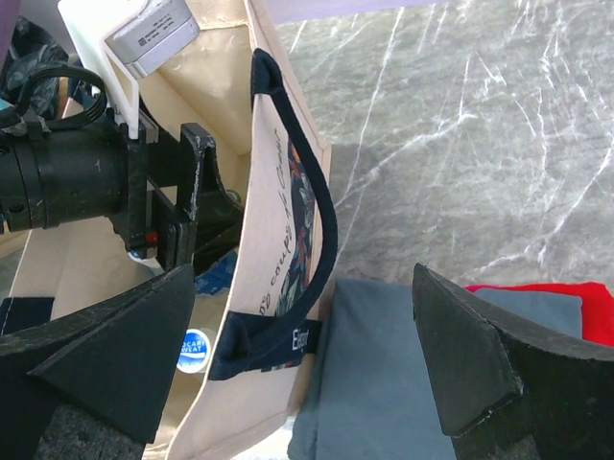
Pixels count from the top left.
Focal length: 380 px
Measured in 3D, the distance from the blue cap at (194, 350) to the red cloth at (597, 321) is 35.5 cm.
From where the picture was taken, the blue cap at (194, 350) is about 25.7 cm away.
The distance separating pixel (484, 53) and pixel (269, 320) is roughly 46.6 cm.
From the grey-blue cloth at (384, 384) to pixel (80, 231) it is 30.1 cm.
The camera sees the red cloth at (597, 321) at a depth of 34.5 cm.
The distance between the lens and the grey-blue cloth at (384, 384) is 36.7 cm.
The image puts pixel (525, 114) at a depth of 47.0 cm.
The camera is separated from pixel (327, 292) by 45.3 cm.
